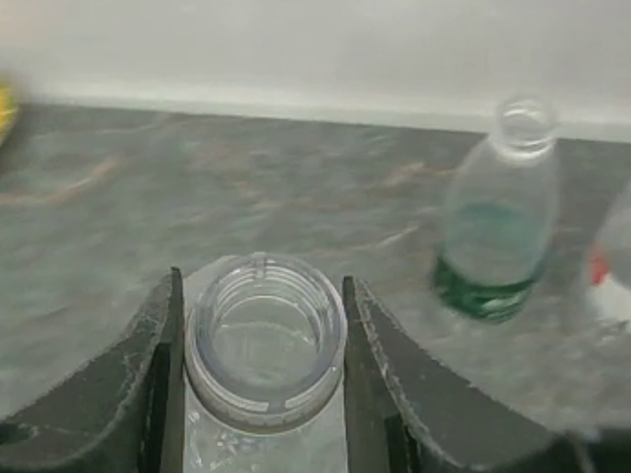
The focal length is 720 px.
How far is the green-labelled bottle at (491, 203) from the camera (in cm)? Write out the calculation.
True span ≈ 6.4 cm
Opposite edges: (447, 192), (555, 219)
Span in pixels = √((555 - 447)² + (219 - 192)²) = 111 px
Distance = focal length · true span / span in pixels = 720 · 6.4 / 111 = 41.5 cm
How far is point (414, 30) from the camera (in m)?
0.60
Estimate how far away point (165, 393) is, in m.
0.09
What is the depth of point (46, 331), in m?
0.57
